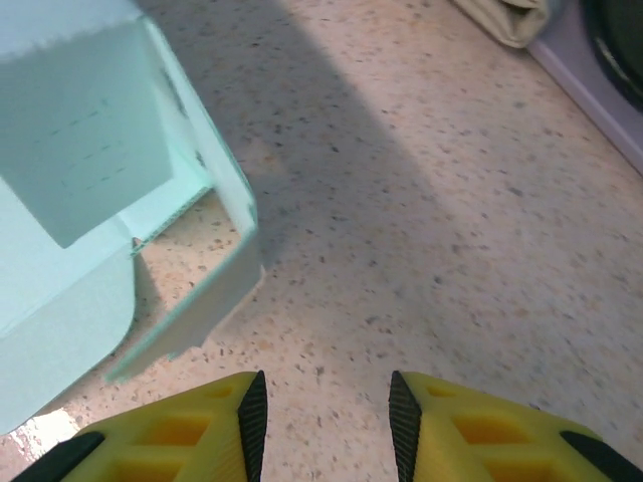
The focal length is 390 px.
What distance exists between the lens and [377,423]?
170 millimetres

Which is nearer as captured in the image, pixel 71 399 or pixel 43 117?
pixel 43 117

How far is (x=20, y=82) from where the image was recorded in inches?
2.75

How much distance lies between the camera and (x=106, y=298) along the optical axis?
0.164 metres

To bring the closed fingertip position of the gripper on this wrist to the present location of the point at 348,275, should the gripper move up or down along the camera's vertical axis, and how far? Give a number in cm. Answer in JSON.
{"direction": "up", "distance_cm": 2.1}

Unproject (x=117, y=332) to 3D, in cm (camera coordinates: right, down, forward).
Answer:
(-8.6, 3.7, 16.3)

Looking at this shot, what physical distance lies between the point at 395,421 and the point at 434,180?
0.128 meters

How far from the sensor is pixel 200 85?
18.4cm

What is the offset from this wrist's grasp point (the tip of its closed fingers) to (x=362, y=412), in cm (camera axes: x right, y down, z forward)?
(1.6, 3.8, 7.7)

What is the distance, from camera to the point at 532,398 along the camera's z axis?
179 mm

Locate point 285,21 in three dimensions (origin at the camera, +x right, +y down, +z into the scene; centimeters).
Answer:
(-1.8, -11.1, 19.4)

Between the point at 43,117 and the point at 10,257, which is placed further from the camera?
the point at 10,257

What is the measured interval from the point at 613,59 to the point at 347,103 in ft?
0.444

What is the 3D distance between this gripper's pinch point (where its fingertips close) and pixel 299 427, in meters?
0.085

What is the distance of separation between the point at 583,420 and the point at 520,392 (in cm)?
3.3

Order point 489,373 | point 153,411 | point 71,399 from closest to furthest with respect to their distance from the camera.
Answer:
point 153,411, point 71,399, point 489,373

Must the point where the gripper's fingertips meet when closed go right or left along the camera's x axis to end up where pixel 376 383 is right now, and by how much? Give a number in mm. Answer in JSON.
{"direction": "right", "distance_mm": 22}

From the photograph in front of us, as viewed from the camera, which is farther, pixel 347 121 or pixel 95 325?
pixel 347 121

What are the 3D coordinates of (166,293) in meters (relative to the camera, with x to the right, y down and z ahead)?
(-0.067, 0.021, 0.168)

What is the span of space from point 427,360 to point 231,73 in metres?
0.162

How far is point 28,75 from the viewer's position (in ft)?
0.230

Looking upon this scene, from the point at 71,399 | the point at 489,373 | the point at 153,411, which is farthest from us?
the point at 489,373

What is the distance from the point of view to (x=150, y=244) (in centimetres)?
17.0

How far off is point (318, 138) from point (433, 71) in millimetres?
70

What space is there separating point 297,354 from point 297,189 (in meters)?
0.074

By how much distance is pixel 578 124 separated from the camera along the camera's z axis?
8.02 inches

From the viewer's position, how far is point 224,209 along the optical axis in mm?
176
